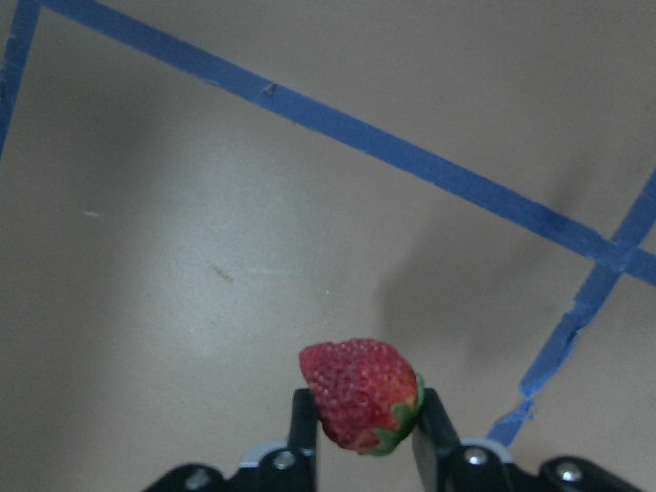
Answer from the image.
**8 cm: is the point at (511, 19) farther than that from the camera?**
yes

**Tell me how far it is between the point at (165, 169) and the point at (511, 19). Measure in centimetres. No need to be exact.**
14 cm

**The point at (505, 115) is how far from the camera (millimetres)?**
164 mm

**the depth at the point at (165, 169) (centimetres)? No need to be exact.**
19 cm

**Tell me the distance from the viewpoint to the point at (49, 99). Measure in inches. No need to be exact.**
7 in

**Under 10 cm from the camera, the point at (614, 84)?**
no

